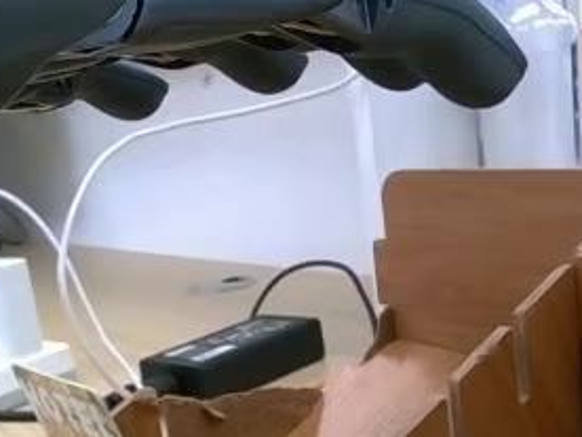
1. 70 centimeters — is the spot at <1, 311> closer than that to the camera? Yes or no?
yes
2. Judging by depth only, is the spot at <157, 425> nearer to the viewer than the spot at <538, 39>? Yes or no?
yes
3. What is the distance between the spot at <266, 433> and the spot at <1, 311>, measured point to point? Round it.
The spot at <266, 433> and the spot at <1, 311> are 32 centimeters apart.
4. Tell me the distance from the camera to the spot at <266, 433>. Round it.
The spot at <266, 433> is at a depth of 28 centimeters.
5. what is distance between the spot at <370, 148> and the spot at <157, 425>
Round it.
The distance separating the spot at <370, 148> and the spot at <157, 425> is roughly 27 centimeters.
